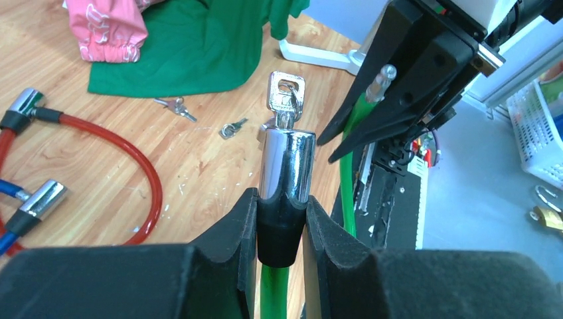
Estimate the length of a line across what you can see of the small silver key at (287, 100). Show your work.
Actual size: about 1.4 cm
Opposite edges: (268, 99), (303, 101)
Size in pixels = sqrt((303 - 268)^2 + (101 - 99)^2) = 35 px
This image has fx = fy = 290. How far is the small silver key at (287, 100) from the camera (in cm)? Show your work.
Depth = focal length * actual size / size in pixels = 290 * 1.4 / 35 = 11.6 cm
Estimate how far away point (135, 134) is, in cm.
40.2
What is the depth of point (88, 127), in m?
0.373
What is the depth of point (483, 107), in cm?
75.7
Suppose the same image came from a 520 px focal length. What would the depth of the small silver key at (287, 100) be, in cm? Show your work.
Depth = focal length * actual size / size in pixels = 520 * 1.4 / 35 = 20.8 cm
